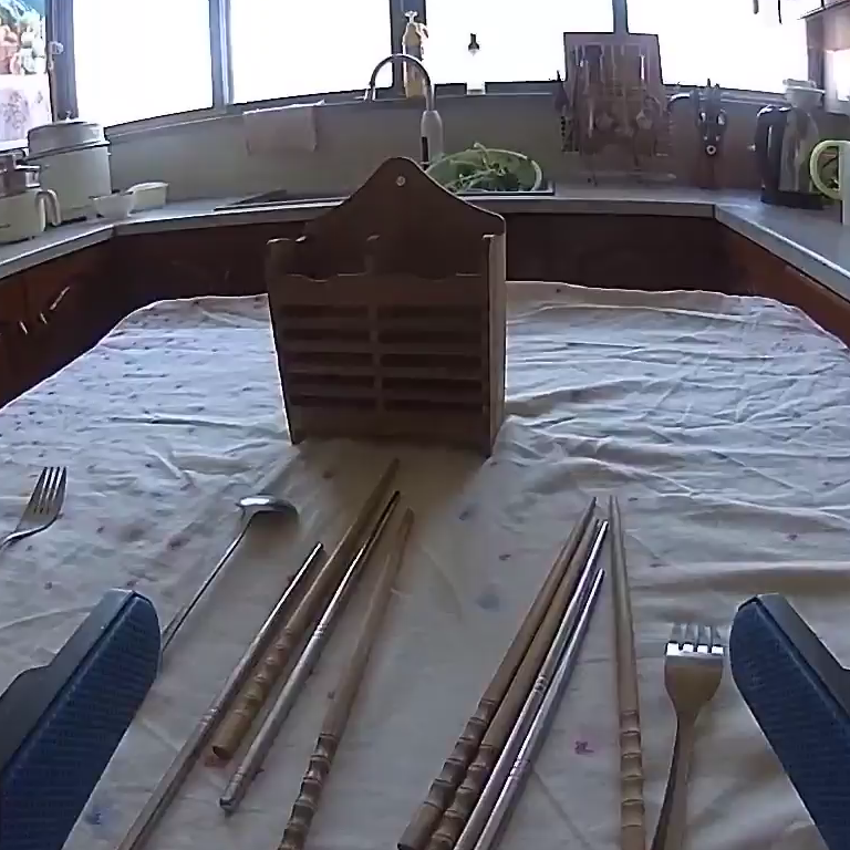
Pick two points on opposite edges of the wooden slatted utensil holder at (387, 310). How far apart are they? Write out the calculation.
True size ≈ 19.1 cm
Edges: (383, 439), (388, 160)
Size in pixels = sqrt((388 - 383)^2 + (439 - 160)^2) = 279 px
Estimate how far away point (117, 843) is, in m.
0.174
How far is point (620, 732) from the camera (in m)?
0.222
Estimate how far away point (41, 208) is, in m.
1.491
